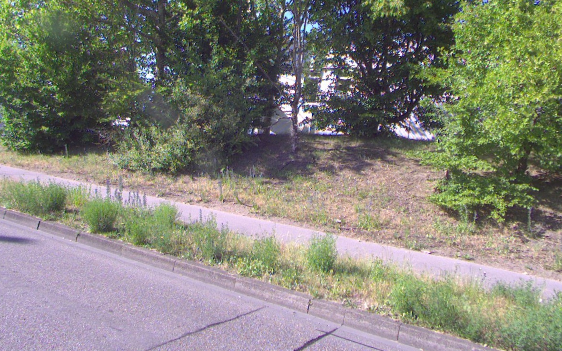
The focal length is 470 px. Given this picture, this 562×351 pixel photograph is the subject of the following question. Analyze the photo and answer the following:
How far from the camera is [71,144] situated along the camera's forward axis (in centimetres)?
1728

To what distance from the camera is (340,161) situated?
44.6 feet

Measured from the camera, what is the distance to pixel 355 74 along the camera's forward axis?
596 inches

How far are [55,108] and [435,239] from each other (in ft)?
46.0

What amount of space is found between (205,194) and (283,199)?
2.01 metres

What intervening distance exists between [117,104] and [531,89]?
12057mm

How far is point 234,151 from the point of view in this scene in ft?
47.2

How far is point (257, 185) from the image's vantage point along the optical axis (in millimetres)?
12541

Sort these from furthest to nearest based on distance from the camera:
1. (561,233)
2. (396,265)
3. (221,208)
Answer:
(221,208) > (561,233) > (396,265)

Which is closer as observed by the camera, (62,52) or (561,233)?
(561,233)

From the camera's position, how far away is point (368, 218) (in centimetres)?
994

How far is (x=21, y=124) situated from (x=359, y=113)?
11753mm

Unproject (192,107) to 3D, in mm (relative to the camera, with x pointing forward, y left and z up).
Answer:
(14522, 2766, 2044)

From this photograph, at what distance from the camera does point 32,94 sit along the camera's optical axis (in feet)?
53.7

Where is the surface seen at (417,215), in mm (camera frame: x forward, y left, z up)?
(10445, -2982, -834)

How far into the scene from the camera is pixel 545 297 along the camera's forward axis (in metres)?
5.64

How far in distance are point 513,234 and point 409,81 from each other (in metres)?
5.95

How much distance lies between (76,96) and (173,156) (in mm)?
5450

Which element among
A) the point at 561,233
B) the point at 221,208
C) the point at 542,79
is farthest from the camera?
the point at 221,208

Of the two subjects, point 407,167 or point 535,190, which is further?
point 407,167

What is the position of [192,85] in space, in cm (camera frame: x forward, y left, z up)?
(1488, 284, 278)

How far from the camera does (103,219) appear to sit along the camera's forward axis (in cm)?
731

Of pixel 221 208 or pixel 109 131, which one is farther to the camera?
pixel 109 131
